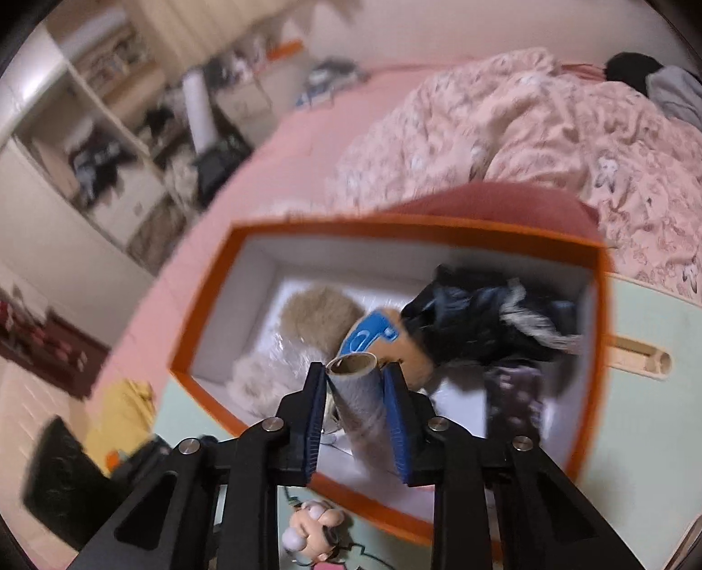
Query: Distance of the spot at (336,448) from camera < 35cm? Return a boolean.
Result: true
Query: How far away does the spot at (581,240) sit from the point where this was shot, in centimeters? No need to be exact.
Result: 8cm
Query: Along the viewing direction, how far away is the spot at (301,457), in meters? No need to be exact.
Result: 0.07m
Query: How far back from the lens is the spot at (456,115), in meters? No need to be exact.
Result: 0.57m
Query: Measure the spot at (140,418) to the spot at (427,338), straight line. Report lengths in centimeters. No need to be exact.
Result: 70cm
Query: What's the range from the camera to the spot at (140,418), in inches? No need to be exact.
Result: 18in
